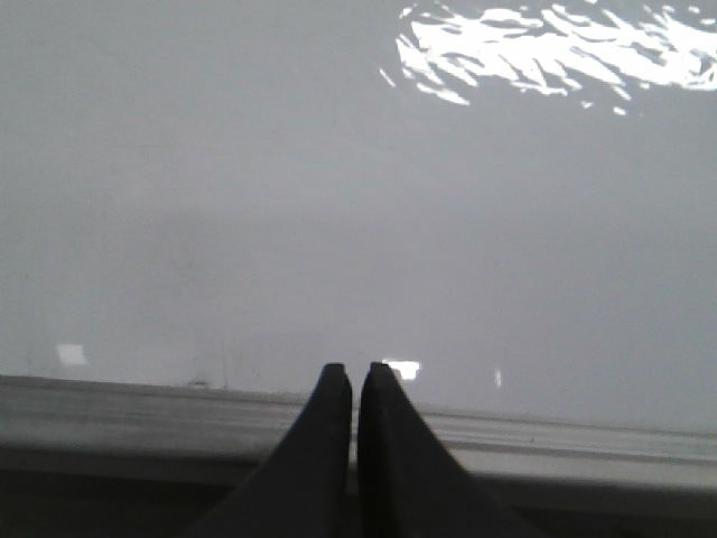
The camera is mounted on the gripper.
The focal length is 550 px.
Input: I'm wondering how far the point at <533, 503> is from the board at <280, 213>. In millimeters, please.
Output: 114mm
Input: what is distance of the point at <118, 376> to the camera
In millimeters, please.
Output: 169mm
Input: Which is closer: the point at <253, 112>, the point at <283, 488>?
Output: the point at <283, 488>
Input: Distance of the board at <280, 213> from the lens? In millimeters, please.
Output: 173mm
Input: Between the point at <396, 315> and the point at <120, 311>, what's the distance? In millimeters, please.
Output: 84mm
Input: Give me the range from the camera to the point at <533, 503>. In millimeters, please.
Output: 162mm
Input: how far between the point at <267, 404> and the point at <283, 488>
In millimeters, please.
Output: 100mm
